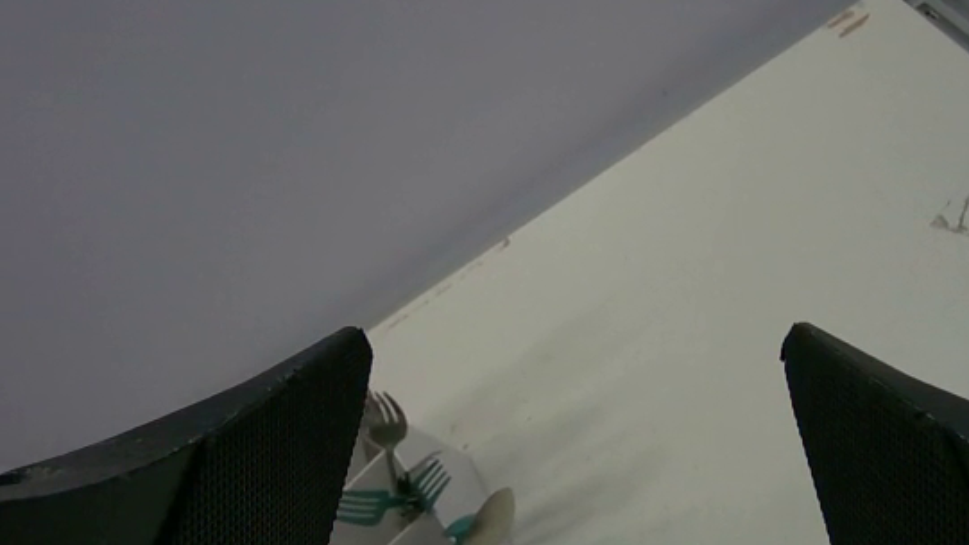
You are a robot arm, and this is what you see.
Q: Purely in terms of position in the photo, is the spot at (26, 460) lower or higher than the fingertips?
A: Lower
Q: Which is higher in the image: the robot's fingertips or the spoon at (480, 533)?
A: The robot's fingertips
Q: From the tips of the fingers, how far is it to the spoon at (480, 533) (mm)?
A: About 315 millimetres
